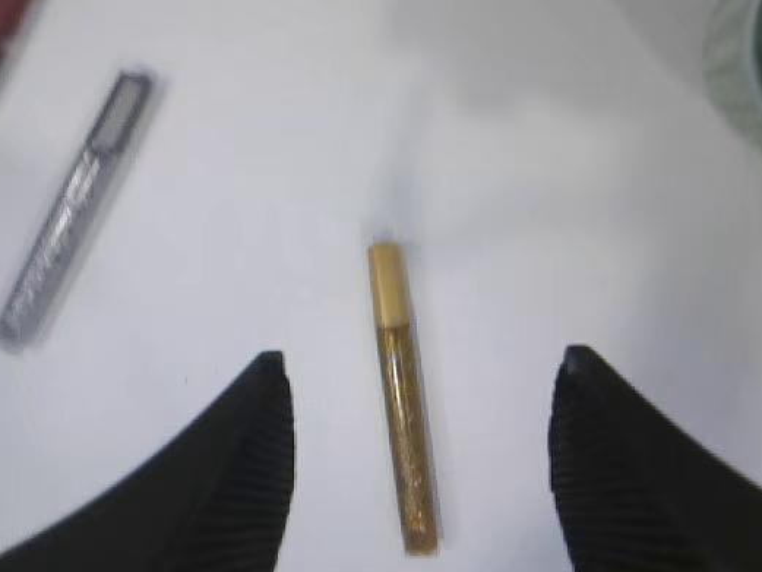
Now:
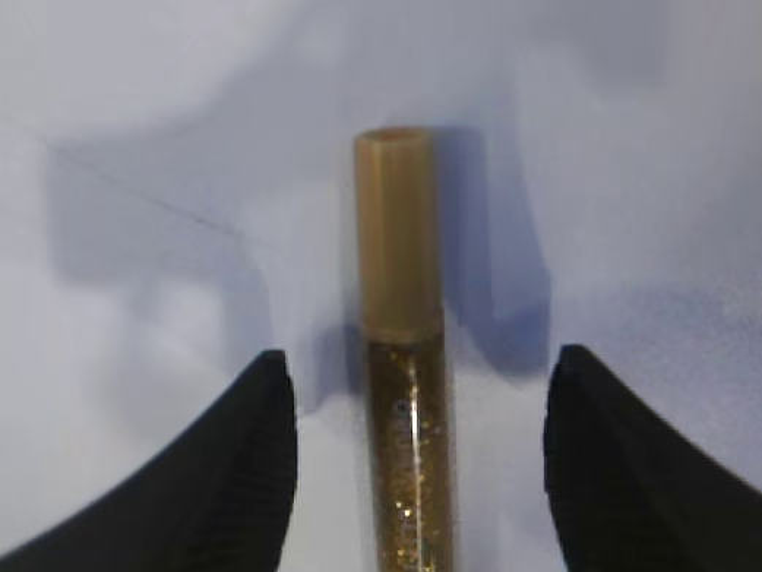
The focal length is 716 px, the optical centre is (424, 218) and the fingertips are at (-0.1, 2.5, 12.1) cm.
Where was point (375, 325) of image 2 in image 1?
[381, 320]
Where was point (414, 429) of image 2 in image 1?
[395, 367]
